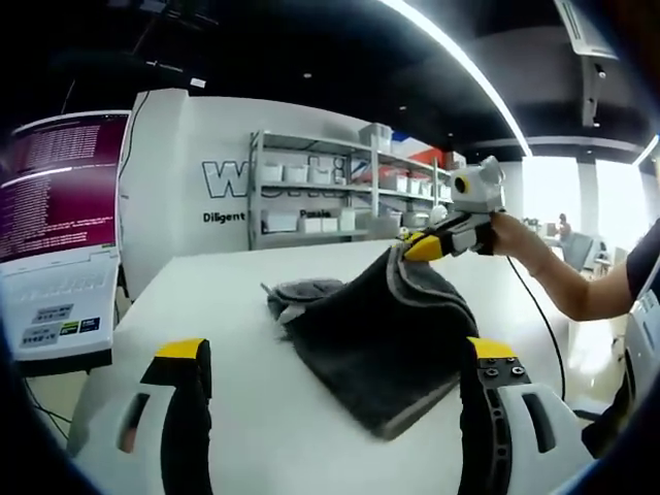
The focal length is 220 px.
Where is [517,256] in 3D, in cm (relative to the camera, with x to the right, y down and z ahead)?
(27.2, 1.4, 24.1)

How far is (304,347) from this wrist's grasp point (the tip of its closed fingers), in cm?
16.5

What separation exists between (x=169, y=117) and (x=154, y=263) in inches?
69.05

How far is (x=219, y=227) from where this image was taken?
239.2 cm

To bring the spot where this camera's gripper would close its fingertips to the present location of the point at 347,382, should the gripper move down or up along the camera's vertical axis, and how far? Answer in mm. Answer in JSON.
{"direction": "down", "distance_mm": 93}

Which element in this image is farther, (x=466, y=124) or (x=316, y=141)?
(x=466, y=124)

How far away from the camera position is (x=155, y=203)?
181.6 cm

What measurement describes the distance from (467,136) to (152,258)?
611.5 cm

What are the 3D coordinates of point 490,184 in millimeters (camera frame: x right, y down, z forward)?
(208, -84, 229)

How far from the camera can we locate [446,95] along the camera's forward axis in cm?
243.0

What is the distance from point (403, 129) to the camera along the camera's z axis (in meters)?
3.781

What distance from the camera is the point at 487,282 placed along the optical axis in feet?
1.674

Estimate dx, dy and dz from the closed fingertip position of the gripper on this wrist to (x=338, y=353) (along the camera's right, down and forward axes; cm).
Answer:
(0.8, 8.0, 12.3)

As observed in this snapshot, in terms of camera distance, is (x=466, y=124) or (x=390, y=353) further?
(x=466, y=124)

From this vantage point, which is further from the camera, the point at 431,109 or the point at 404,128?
the point at 404,128

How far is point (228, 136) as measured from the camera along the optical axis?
2282mm

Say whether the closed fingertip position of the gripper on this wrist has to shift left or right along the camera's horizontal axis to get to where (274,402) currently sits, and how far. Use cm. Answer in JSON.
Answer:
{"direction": "left", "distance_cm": 5.7}

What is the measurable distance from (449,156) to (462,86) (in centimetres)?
295.7

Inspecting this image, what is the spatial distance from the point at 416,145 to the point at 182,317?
5233 millimetres

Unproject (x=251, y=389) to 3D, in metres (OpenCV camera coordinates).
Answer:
(-0.090, 0.153, 0.187)

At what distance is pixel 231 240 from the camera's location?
2.497 metres

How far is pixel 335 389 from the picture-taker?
0.636 feet

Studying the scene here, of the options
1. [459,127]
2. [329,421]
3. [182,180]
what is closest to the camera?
[329,421]

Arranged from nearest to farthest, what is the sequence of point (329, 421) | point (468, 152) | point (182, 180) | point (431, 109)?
point (329, 421) → point (182, 180) → point (431, 109) → point (468, 152)

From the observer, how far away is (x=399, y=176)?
3157mm

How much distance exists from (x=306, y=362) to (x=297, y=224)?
8.218ft
